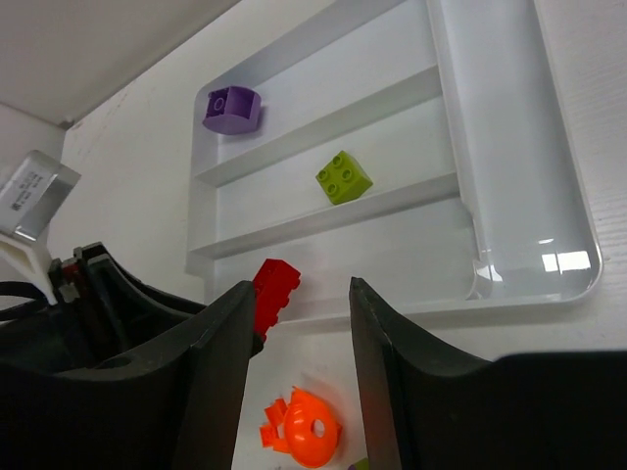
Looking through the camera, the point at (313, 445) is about 27.2 cm away.
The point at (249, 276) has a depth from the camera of 36.3 cm.
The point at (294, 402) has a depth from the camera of 28.8 cm.
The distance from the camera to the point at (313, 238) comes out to 32.8 cm.
